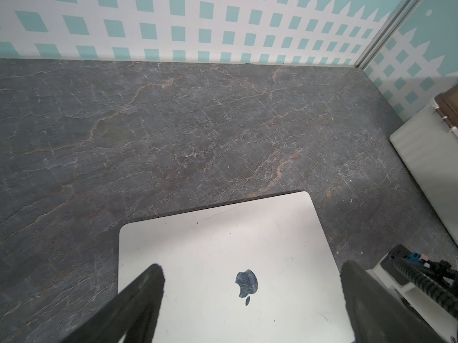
jaw tips to the laptop located at column 244, row 257 forward along the approach axis:
134 millimetres
TCP lateral offset to the laptop located at column 244, row 257:
11 millimetres to the left
